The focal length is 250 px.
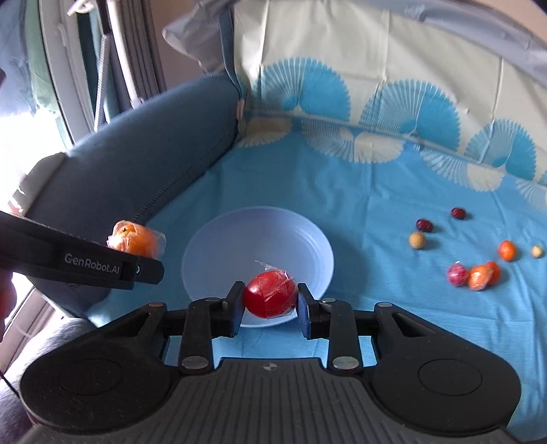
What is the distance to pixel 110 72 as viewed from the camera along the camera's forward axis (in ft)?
1.978

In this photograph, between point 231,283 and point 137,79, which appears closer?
point 231,283

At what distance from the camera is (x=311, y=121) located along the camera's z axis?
0.618 metres

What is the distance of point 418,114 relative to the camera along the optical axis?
50.8 centimetres

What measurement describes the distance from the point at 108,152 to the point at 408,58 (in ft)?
2.144

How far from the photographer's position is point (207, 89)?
0.545 m

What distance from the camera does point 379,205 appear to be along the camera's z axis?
1.393ft

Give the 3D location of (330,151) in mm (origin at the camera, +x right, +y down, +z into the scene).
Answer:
(136, -178, 564)

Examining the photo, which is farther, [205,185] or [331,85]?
[331,85]

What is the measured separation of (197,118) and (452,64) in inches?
24.55

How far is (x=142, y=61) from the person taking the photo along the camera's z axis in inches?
28.84

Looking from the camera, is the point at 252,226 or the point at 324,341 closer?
the point at 324,341

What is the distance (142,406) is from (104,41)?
876mm

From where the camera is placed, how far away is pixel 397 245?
35.9cm

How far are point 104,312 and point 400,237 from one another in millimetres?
439

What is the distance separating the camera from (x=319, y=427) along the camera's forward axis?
0.037 meters

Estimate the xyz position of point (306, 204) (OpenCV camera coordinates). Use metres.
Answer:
(0.059, -0.043, 0.439)
